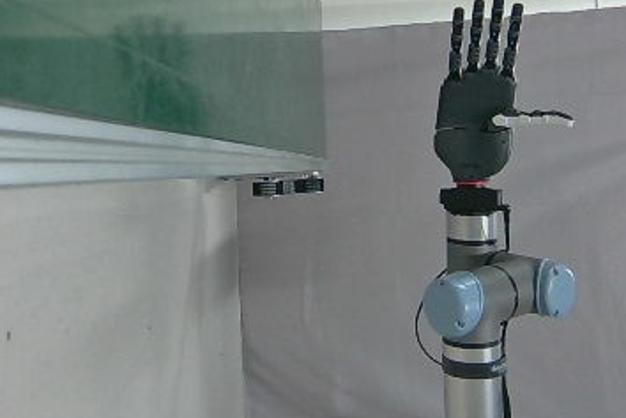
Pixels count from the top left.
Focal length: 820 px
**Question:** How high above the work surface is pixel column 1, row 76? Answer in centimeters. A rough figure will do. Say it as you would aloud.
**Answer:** Zero centimetres

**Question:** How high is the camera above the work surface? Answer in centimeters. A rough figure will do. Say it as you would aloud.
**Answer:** Eight centimetres

